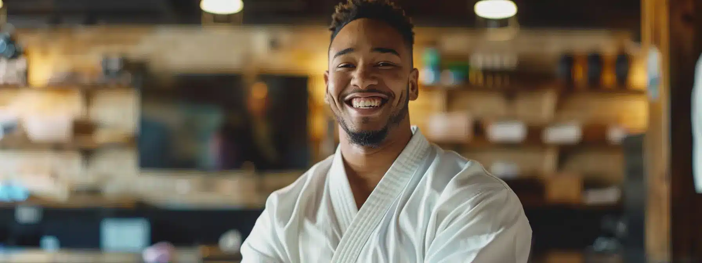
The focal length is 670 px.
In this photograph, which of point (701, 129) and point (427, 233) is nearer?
point (427, 233)

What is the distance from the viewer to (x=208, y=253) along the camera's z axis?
411cm

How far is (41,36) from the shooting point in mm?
5109

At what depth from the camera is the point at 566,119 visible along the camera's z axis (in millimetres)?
5062

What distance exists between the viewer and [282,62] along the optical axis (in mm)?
5020

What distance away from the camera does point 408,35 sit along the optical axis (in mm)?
1139

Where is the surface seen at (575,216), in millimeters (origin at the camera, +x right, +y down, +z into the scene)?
(1618, 611, 4828)

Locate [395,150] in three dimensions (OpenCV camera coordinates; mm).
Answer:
(76, 32, 1146)

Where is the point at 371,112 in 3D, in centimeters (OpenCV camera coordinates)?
(3, -3, 108)

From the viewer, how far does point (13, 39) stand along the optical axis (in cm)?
470

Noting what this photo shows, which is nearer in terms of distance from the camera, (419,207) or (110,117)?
(419,207)

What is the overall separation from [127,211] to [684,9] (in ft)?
12.4

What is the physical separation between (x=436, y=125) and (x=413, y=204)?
380 centimetres

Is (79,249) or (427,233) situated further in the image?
(79,249)

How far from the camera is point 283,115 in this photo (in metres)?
4.91

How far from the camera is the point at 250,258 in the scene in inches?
46.1

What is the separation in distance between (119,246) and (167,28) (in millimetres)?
1644

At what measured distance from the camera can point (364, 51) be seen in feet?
3.55

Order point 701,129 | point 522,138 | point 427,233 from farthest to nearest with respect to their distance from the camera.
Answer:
point 522,138 → point 701,129 → point 427,233

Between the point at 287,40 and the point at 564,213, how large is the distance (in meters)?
2.39

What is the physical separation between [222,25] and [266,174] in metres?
1.16

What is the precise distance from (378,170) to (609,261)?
300 cm

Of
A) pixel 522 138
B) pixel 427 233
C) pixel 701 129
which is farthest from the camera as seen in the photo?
pixel 522 138
